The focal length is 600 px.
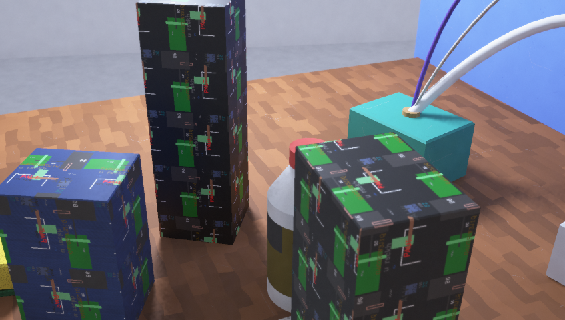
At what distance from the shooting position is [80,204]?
38.2 centimetres

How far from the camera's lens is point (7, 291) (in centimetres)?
47.4

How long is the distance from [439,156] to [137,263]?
322 millimetres

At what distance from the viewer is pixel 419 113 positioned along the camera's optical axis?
0.631 m

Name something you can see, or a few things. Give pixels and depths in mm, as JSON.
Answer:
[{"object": "box", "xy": [196, 115], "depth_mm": 483}]

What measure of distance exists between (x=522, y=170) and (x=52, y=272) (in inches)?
19.83

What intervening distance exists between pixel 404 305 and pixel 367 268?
4.0 cm

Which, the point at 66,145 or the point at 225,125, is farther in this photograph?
the point at 66,145

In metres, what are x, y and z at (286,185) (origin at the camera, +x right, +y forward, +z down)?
(0.003, 0.429, 0.018)

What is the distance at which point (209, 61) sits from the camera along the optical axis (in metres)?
0.459

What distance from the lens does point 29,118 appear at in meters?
0.775

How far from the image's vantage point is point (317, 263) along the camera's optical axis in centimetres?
35.0

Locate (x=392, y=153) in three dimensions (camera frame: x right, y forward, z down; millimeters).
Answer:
(65, 350, -4)

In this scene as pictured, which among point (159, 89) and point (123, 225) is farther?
point (159, 89)

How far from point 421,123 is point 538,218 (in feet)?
0.481

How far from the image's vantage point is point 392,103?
664 mm

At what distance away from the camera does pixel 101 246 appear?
396mm

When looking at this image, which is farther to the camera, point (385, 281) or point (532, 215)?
point (532, 215)
